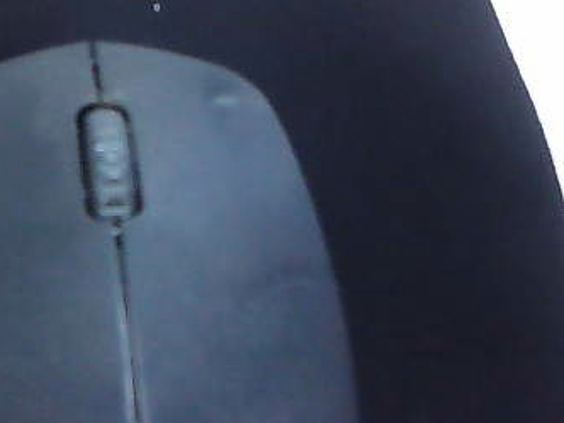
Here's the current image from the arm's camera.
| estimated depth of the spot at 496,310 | 16.7cm. |
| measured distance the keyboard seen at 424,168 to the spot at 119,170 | No keyboard visible. |
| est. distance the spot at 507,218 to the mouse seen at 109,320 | 11.1cm. |
